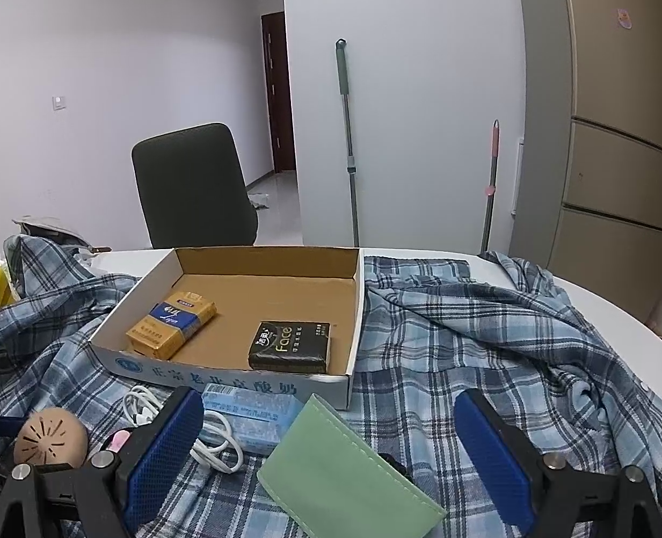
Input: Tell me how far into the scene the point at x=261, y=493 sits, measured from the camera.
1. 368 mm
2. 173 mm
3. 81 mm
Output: 2
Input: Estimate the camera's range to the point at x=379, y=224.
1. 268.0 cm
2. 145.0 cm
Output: 2
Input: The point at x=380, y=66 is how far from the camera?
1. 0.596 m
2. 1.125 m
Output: 2
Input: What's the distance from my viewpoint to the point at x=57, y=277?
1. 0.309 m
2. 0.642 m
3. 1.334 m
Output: 1
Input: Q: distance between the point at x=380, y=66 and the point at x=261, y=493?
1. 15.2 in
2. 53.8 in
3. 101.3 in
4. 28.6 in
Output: 2
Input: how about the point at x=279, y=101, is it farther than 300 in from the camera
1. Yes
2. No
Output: 2
